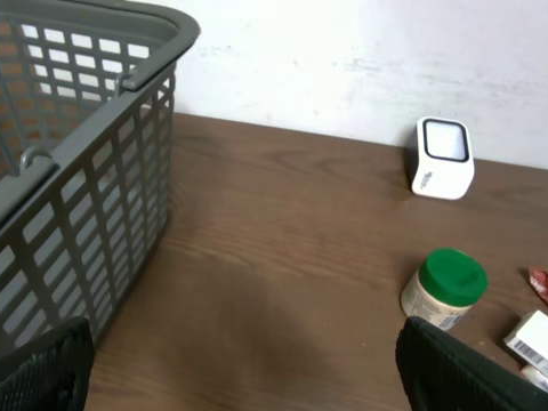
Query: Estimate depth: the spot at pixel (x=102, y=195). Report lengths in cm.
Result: 27.4 centimetres
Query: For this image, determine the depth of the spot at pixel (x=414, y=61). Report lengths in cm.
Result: 63.6 centimetres
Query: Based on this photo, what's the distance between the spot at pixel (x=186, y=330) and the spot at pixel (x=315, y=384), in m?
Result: 0.152 metres
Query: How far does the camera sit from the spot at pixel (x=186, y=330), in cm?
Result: 41.7 centimetres
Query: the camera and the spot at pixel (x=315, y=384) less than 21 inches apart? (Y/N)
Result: Y
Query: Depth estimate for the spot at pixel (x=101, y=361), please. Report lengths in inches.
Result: 14.9 inches
